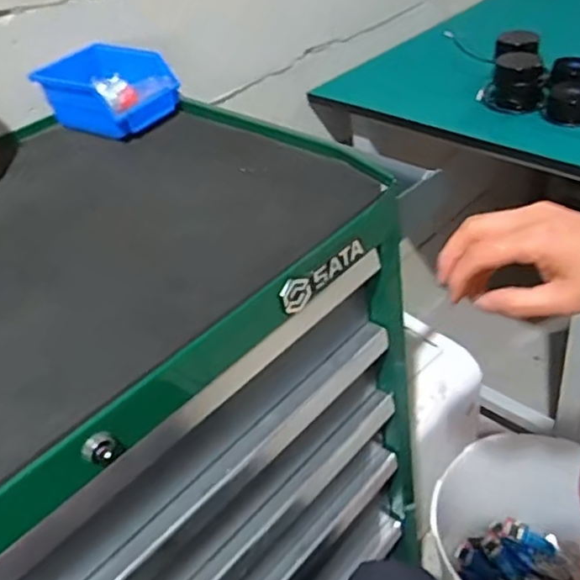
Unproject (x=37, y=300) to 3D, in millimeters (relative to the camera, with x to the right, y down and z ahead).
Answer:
(-199, 7, 518)

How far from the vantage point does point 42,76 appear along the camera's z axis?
2.497 ft

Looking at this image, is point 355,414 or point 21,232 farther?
point 355,414

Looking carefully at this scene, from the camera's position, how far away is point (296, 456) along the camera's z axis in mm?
686

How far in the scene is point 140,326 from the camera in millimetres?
486

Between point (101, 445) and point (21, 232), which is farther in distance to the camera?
point (21, 232)

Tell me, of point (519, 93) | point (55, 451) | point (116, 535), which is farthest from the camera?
point (519, 93)

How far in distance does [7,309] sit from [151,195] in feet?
0.568

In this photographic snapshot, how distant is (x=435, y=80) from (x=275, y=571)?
787 millimetres

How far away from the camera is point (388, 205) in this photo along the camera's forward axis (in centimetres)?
58.0

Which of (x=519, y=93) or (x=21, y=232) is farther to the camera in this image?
(x=519, y=93)

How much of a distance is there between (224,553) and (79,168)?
0.422m

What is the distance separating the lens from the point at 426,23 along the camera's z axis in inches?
50.55

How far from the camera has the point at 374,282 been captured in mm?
615

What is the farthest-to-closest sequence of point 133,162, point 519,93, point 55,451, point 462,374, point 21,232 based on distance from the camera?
point 462,374
point 519,93
point 133,162
point 21,232
point 55,451

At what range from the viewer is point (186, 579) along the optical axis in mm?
620

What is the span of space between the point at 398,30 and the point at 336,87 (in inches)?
9.00

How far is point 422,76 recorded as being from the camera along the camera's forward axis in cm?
105.9

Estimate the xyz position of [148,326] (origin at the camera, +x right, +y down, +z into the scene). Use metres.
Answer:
(-0.105, 0.027, 0.486)

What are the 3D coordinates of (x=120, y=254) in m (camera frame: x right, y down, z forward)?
(-0.146, -0.032, 0.560)

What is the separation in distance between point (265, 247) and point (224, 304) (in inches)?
3.05

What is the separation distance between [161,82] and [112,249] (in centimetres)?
28.9

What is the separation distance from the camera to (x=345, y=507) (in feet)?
2.545
